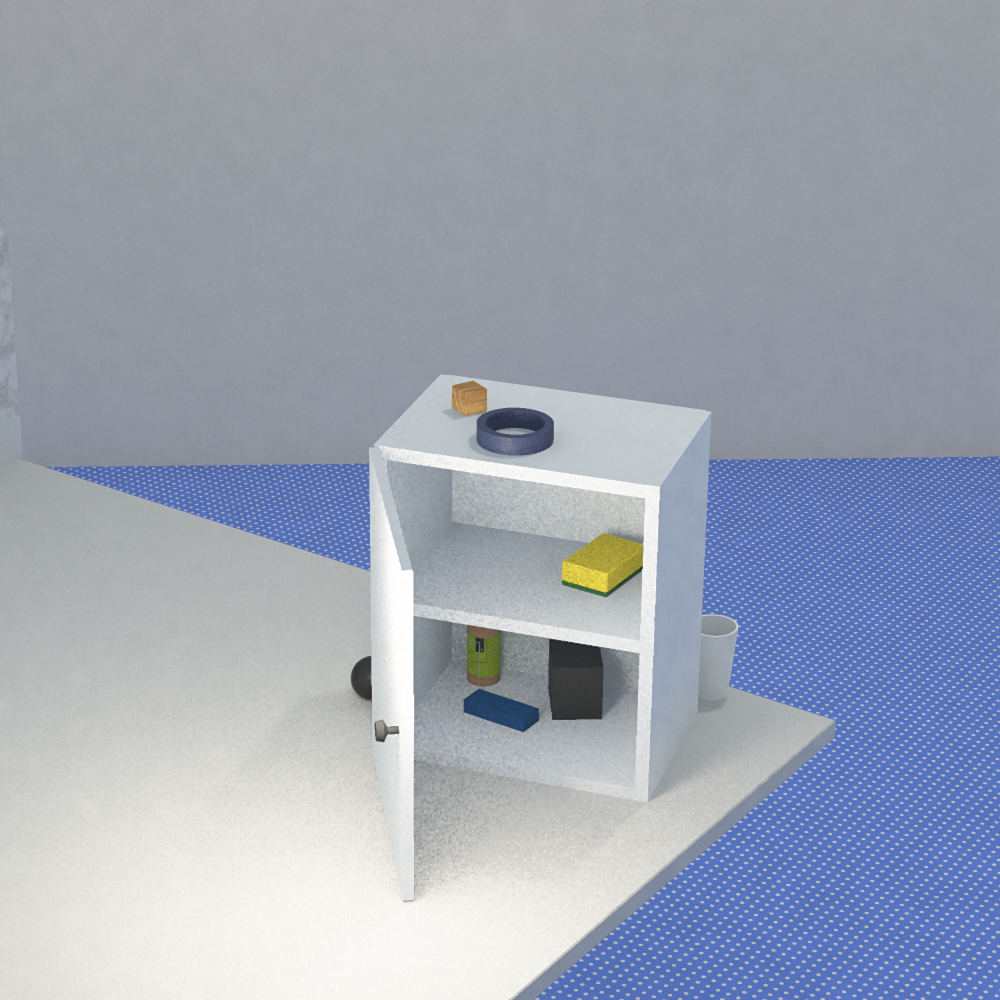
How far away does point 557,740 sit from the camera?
143.73 inches

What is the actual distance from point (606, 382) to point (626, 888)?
112.92 inches

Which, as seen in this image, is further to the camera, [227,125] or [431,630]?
[227,125]

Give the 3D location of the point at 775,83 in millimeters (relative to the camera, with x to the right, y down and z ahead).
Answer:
(593, -896, 5852)

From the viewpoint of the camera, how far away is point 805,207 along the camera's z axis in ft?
19.601

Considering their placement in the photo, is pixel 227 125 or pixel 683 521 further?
pixel 227 125

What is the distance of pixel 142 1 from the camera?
5.708 metres

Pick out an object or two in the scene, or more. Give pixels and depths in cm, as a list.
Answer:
- sponge [603,565]: 356.5 cm
- cup [716,656]: 375.4 cm

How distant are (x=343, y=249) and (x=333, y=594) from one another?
201.0cm

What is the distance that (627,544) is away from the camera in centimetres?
362.3

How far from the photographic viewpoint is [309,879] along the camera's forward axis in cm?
336.8

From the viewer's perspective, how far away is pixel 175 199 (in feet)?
19.338

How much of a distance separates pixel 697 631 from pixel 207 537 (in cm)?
92.7

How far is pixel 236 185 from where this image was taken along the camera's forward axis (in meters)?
5.888

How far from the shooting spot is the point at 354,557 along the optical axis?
574.0 centimetres

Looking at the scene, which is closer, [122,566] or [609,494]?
[609,494]

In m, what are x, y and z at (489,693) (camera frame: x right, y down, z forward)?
(-0.014, 0.265, 3.726)

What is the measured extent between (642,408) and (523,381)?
2544mm
